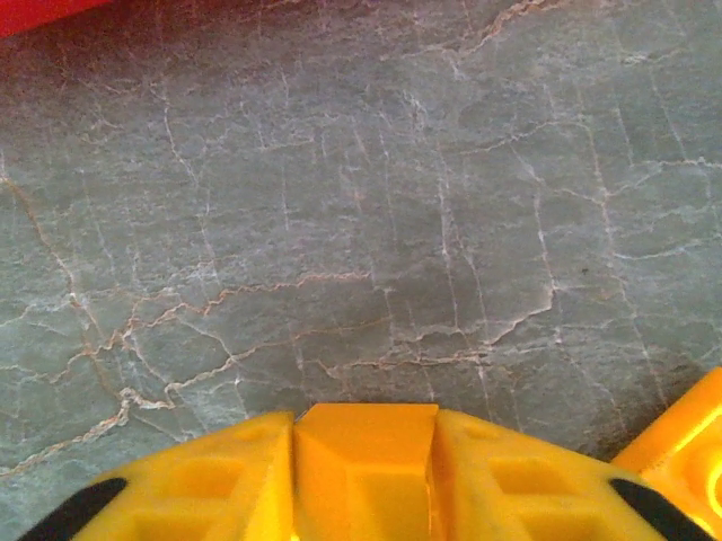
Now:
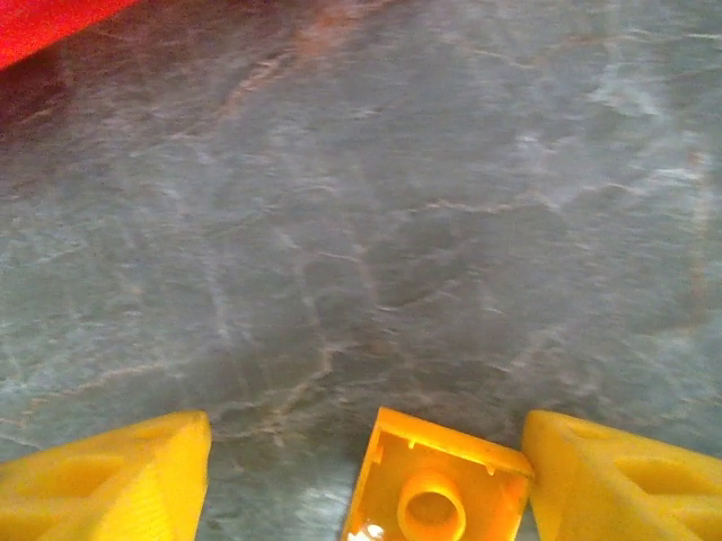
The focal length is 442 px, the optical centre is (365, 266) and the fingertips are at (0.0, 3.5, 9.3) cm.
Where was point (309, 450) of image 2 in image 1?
[513, 387]
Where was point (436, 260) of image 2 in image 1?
[683, 217]
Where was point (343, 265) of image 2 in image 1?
[584, 205]
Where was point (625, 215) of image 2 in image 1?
out of view
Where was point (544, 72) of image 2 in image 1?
out of view
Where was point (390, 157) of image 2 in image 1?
[656, 106]
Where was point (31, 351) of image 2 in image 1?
[229, 240]
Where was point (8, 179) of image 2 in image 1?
[244, 61]
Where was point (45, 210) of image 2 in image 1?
[275, 98]
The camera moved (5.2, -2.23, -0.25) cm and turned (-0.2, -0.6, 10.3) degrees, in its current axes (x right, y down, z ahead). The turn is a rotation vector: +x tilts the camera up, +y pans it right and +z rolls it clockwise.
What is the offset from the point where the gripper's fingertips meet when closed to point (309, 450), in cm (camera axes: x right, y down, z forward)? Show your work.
Match in image 1: (513, 387)
Lens distortion: small
Corrected for the turn = (513, 387) rotated by (0.2, 0.6, -10.3) degrees = (537, 357)
Parallax in x = 537 - 309 = 228 px
Pixels from centre = 537 - 365 = 172 px
Depth = (focal length * move right - pixels from centre * move ahead) / parallax = (442 * 5.2 - 172 * (-0.25)) / 228 = (2298.4 - (-43)) / 228 = 2341.4 / 228 = 10.3 cm
Right of the camera = (x - centre x) * depth / focal length = (309 - 365) * 10.3 / 442 = -1.3 cm
Down from the camera = (y - centre y) * depth / focal length = (450 - 266) * 10.3 / 442 = 4.3 cm
From the fingertips = (right, down, depth) - fingertips = (-1.3, 4.3, 10.3) - (0.0, 3.5, 9.3) = (-1.3, 0.8, 1.0) cm
If I closed now, would that point be between the fingertips? maybe
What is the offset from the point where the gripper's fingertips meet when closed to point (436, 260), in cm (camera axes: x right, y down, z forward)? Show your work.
Match in image 1: (683, 217)
Lens distortion: small
Corrected for the turn = (683, 217) rotated by (0.2, 0.6, -10.3) degrees = (676, 158)
Parallax in x = 676 - 436 = 240 px
Pixels from centre = 676 - 365 = 311 px
Depth = (focal length * move right - pixels from centre * move ahead) / parallax = (442 * 5.2 - 311 * (-0.25)) / 240 = (2298.4 - (-77.75)) / 240 = 2376.15 / 240 = 9.9 cm
Right of the camera = (x - centre x) * depth / focal length = (436 - 365) * 9.9 / 442 = 1.6 cm
Down from the camera = (y - centre y) * depth / focal length = (260 - 266) * 9.9 / 442 = -0.1 cm
From the fingertips = (right, down, depth) - fingertips = (1.6, -0.1, 9.9) - (0.0, 3.5, 9.3) = (1.6, -3.6, 0.6) cm
If I closed now, would that point be between the fingertips? no
